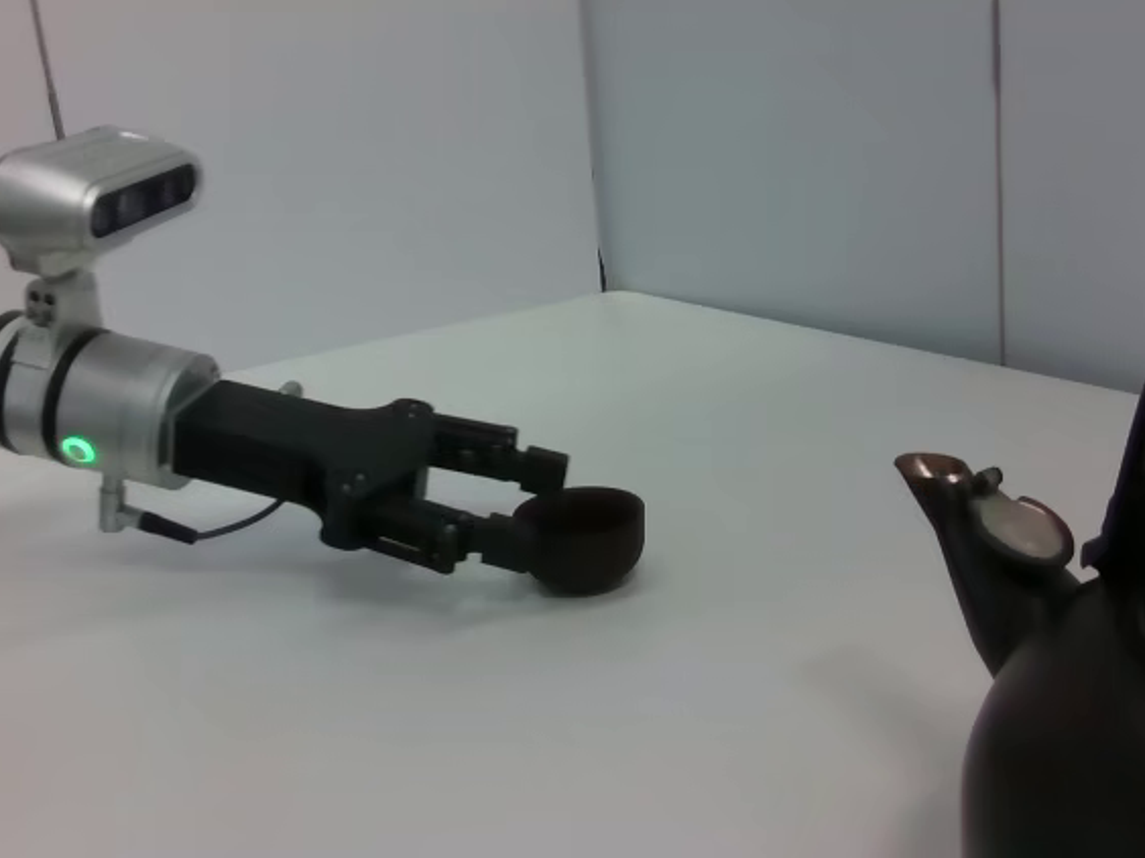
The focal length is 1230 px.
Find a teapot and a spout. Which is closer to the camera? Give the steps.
Teapot: at (1060, 765), depth ≈ 21.7 cm
Spout: at (1005, 547), depth ≈ 27.7 cm
Depths: 21.7 < 27.7
Closer: teapot
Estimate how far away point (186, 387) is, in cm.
47.9
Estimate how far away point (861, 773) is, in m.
0.342
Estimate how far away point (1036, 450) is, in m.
0.569
